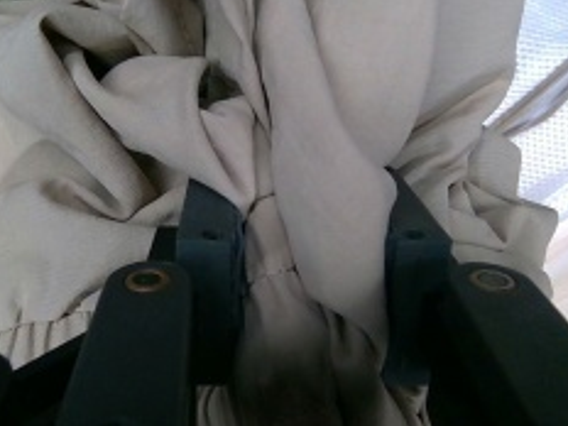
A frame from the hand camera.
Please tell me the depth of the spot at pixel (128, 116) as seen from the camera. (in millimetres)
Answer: 99 millimetres
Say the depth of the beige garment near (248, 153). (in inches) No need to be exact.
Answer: 4 inches
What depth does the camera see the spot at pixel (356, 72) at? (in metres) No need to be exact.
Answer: 0.10 metres
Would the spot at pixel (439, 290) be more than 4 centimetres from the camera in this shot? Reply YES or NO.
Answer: YES
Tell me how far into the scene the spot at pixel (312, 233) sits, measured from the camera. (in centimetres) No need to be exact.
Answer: 9 centimetres
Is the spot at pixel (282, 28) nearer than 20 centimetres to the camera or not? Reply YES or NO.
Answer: YES
